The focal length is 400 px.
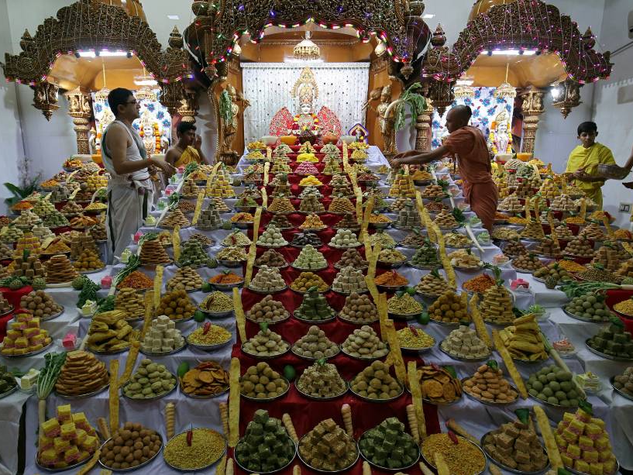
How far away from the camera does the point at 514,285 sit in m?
3.58

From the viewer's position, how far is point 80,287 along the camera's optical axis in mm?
3556

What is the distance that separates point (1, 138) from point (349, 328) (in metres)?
9.03

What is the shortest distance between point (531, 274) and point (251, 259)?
2790mm

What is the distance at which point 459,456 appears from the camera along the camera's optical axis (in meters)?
2.23

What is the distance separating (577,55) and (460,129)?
4.57 metres

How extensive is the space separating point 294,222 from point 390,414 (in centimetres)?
268

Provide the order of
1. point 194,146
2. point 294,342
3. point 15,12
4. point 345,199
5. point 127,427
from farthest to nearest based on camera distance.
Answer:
1. point 15,12
2. point 194,146
3. point 345,199
4. point 294,342
5. point 127,427

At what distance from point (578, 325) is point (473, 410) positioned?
129 centimetres

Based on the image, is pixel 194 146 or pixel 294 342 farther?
pixel 194 146

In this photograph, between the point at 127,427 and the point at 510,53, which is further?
the point at 510,53

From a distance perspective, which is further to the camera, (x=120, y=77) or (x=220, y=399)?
(x=120, y=77)

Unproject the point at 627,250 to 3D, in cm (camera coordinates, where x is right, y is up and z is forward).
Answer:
(345, -15, 449)

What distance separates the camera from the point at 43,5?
28.7 feet

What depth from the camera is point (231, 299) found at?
10.8 feet

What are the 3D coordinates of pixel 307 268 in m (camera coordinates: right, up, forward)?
(-0.08, -0.29, 3.73)

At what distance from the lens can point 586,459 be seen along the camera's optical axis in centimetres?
217

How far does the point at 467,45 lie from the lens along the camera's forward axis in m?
6.78

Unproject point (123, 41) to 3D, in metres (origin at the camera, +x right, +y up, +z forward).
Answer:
(-3.43, 3.48, 7.17)

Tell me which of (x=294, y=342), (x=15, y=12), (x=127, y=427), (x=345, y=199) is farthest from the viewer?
(x=15, y=12)

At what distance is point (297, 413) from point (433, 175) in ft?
13.4

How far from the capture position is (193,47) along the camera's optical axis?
24.6 feet

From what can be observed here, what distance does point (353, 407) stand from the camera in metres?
2.50
